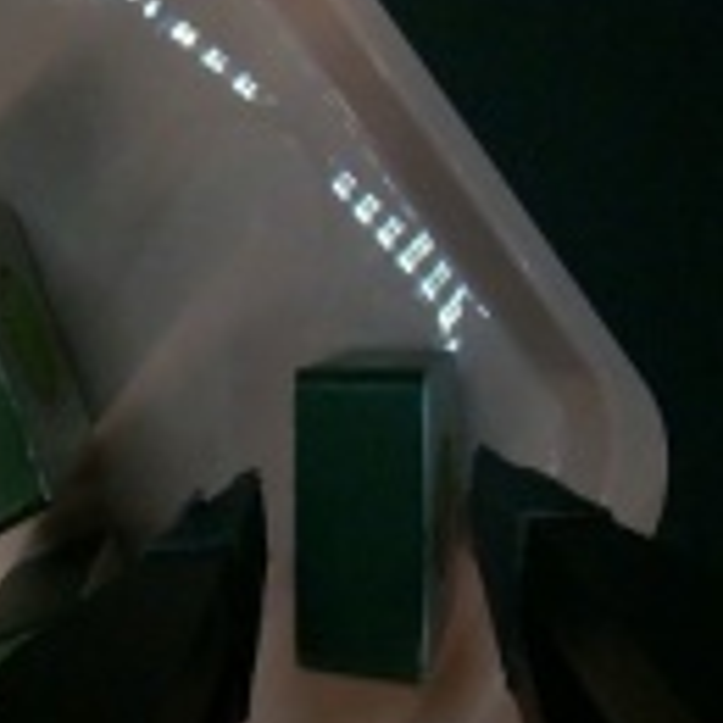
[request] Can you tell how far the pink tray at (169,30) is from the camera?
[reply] 15.8 cm
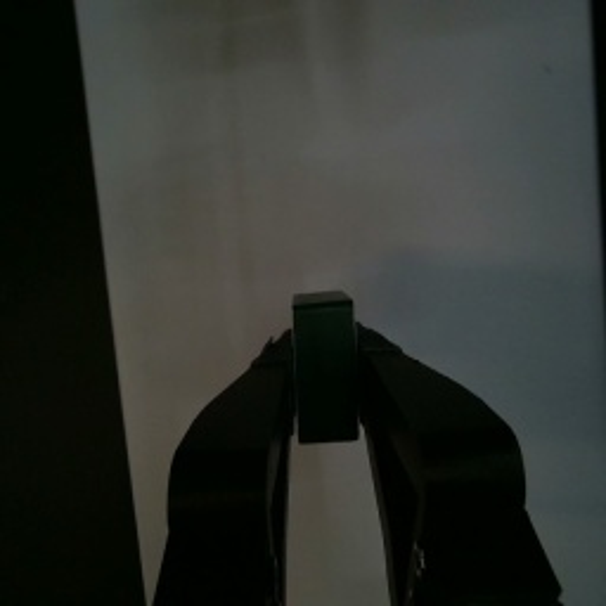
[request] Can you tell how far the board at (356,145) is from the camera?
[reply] 19.6 cm
